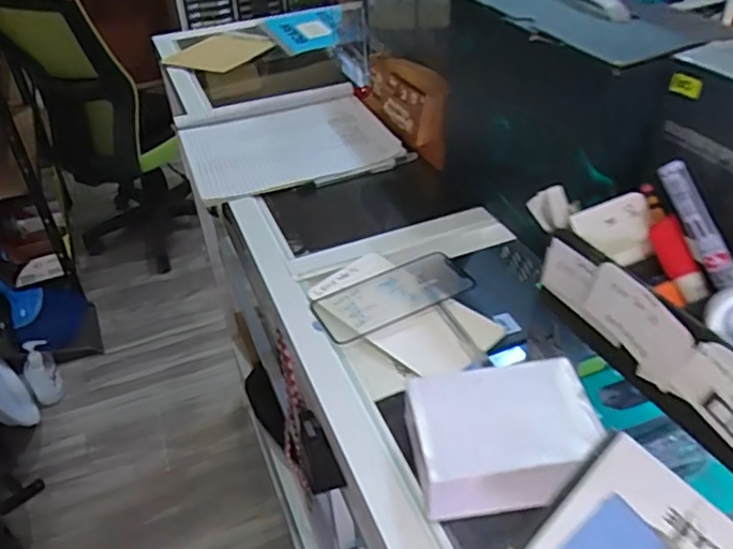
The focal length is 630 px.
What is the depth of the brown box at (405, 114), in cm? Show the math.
Endpoints: (372, 54), (442, 169)
Actual size: about 17.1 cm
Size in pixels = sqrt((442 - 372)^2 + (169 - 54)^2) = 135 px
Depth = focal length * actual size / size in pixels = 630 * 17.1 / 135 = 79.8 cm
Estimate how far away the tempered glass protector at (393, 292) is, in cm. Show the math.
Endpoints: (323, 325), (458, 267)
Actual size: about 13.0 cm
Size in pixels = sqrt((458 - 323)^2 + (325 - 267)^2) = 147 px
Depth = focal length * actual size / size in pixels = 630 * 13.0 / 147 = 55.7 cm
